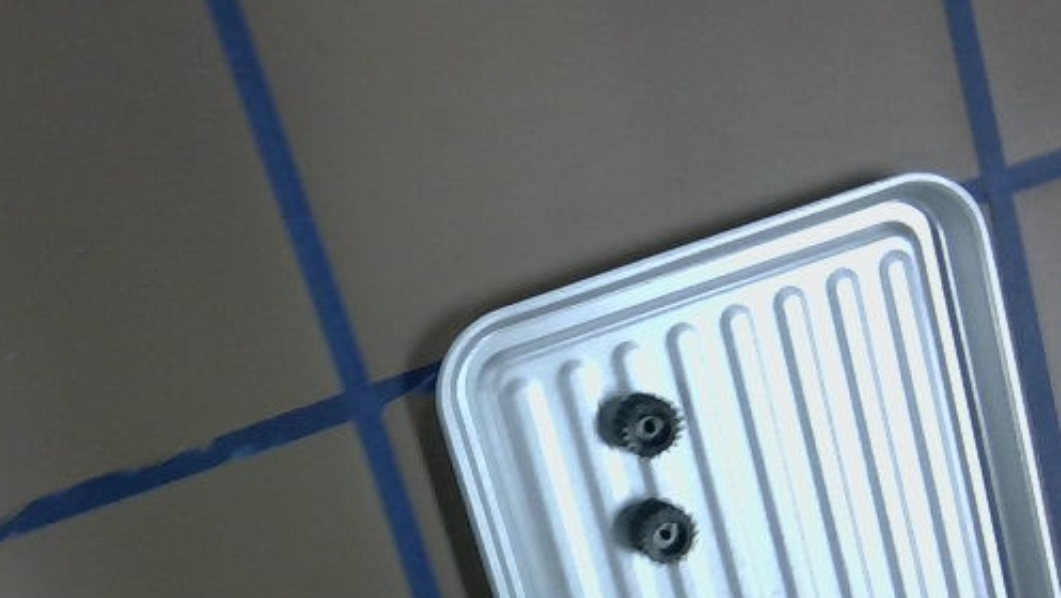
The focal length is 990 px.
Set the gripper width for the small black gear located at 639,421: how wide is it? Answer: 2.6 cm.
